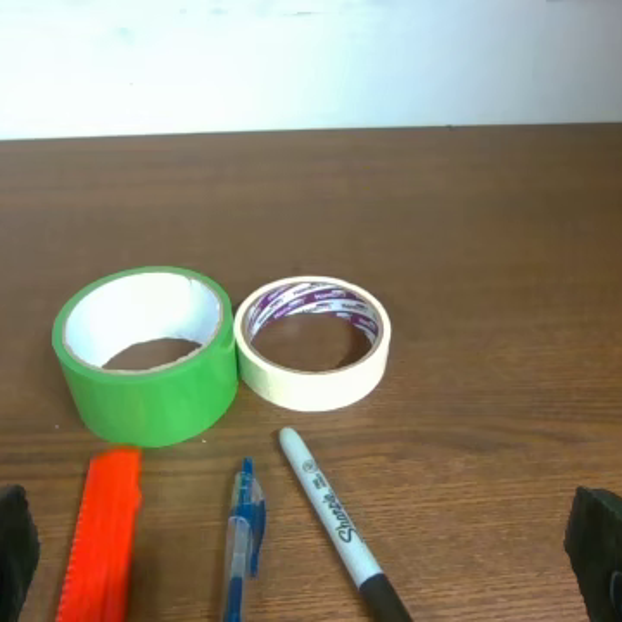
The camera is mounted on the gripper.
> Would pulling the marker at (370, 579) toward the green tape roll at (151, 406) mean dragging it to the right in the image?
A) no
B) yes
A)
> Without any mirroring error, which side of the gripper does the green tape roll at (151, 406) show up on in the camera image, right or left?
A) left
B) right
A)
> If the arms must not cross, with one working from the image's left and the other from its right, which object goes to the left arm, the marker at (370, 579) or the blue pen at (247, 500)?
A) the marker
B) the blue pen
B)
